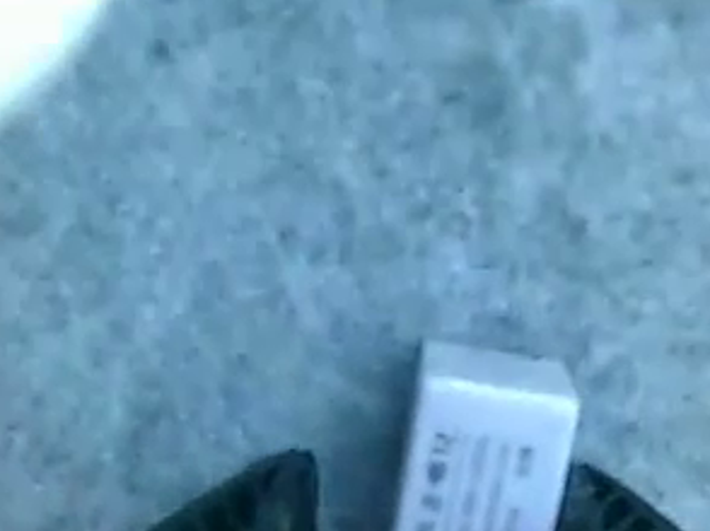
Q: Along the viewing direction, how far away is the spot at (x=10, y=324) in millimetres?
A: 120 millimetres from the camera.
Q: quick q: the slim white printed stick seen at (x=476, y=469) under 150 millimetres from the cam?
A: yes
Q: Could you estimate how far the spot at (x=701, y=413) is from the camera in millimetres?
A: Close to 117 millimetres.
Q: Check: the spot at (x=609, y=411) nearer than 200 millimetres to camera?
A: yes
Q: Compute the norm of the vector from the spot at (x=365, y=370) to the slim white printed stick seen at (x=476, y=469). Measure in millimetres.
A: Roughly 19 millimetres in a straight line.
